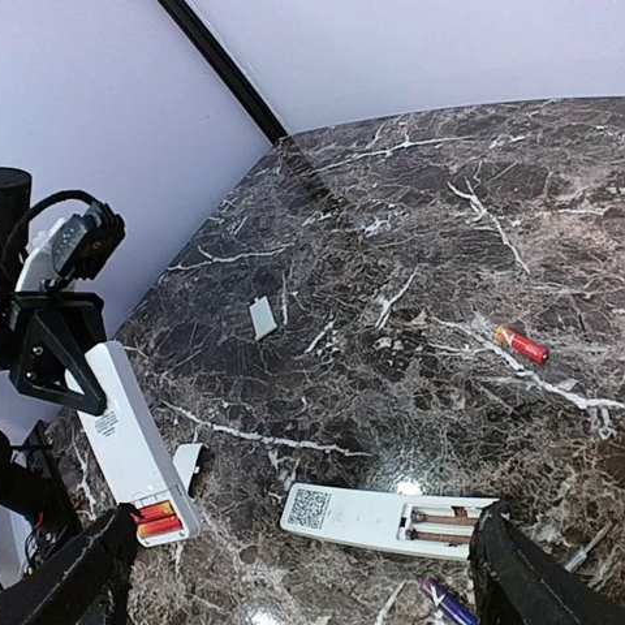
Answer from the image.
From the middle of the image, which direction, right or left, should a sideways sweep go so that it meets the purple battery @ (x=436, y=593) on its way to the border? right
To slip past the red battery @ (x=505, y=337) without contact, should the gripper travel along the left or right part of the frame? left
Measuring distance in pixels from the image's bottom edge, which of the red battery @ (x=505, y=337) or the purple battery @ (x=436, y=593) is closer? the purple battery
